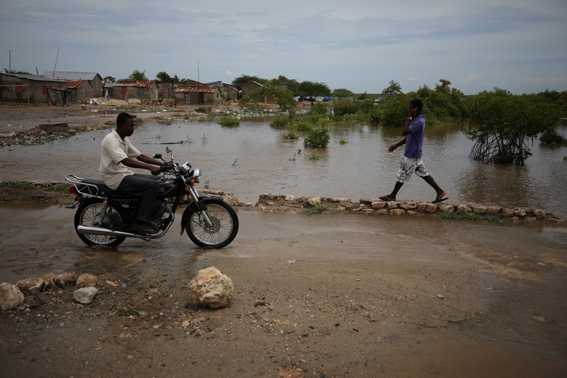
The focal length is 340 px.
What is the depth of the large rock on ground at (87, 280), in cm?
322.1
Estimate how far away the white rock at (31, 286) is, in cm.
295.5
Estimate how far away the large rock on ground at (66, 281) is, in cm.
321.3
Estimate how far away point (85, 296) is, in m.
2.988
